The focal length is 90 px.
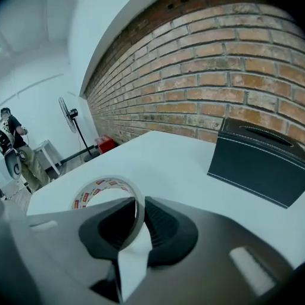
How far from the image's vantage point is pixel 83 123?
78.73 inches

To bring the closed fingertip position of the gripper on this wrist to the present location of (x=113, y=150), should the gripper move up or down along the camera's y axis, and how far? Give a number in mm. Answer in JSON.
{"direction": "up", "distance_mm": 61}

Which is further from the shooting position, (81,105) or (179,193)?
(81,105)

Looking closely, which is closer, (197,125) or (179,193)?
(179,193)

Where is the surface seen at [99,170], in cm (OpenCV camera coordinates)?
(-16.0, 5.6, 24.0)

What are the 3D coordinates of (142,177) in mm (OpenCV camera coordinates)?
(-23, 60, 208)

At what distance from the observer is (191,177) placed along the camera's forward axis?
19.5cm

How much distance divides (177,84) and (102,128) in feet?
5.801

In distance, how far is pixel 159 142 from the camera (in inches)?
14.38

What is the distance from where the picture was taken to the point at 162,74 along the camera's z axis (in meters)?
0.397

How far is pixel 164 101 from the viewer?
482 millimetres

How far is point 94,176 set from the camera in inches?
8.61

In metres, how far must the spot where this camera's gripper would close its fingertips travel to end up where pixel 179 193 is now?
0.100

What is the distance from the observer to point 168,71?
37.0 centimetres

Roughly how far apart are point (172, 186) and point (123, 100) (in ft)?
2.804

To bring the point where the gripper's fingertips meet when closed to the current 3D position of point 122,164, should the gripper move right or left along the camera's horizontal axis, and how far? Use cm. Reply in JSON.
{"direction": "left", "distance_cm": 6.7}

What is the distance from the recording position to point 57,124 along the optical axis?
1.506 metres

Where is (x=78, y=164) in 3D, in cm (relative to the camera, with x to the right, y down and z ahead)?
(-181.2, 31.1, 176.1)

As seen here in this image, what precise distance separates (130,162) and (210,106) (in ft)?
1.305

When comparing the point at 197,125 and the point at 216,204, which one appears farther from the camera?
the point at 197,125

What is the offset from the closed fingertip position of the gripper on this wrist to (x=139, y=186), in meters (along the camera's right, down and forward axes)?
(-0.004, 0.022, 0.082)

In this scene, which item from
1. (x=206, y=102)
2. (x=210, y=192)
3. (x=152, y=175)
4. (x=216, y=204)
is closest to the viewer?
(x=216, y=204)

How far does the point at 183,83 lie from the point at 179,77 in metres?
0.035

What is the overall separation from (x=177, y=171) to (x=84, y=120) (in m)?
2.805

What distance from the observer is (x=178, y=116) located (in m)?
0.472

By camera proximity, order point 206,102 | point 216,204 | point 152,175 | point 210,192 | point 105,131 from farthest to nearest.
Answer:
point 105,131 → point 206,102 → point 152,175 → point 210,192 → point 216,204

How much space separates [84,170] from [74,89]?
2801 mm
